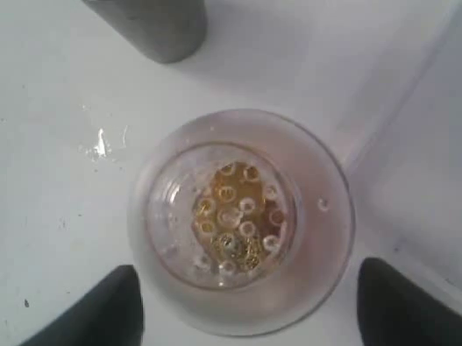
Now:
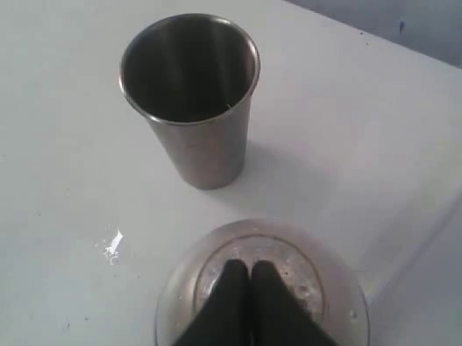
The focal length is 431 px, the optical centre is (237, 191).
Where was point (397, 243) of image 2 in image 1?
[380, 90]
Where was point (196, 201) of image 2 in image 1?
[162, 77]
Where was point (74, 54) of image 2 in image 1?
out of view
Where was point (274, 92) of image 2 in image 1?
out of view
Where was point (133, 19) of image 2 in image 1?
out of view
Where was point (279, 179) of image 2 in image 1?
[248, 37]
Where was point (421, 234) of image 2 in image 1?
[405, 76]
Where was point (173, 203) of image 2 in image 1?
[137, 84]
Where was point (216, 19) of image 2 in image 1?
out of view
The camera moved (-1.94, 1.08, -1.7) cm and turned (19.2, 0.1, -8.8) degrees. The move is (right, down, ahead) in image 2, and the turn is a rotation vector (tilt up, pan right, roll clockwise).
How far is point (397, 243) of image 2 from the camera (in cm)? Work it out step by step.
Match in image 1: (380, 90)
Lens distortion: small
Without the rotation = (380, 90) rotated by (-19.2, -0.1, 8.8) degrees = (380, 259)
Parallax in x = 380 - 397 = -17 px
Pixels from centre = 380 - 237 = 143 px
Depth = (focal length × move right - pixels from centre × move ahead) / parallax = (431 × (-1.94) - 143 × (-1.7)) / (-17) = (-836.14 - (-243.1)) / (-17) = -593.04 / (-17) = 34.9 cm
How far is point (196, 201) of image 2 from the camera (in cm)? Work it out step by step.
Match in image 1: (162, 77)
Lens distortion: small
Without the rotation = (162, 77) rotated by (-19.2, -0.1, 8.8) degrees = (171, 214)
Parallax in x = 171 - 196 = -25 px
Pixels from centre = 171 - 237 = -66 px
Depth = (focal length × move right - pixels from centre × move ahead) / parallax = (431 × (-1.94) - (-66) × (-1.7)) / (-25) = (-836.14 - 112.2) / (-25) = -948.34 / (-25) = 37.9 cm
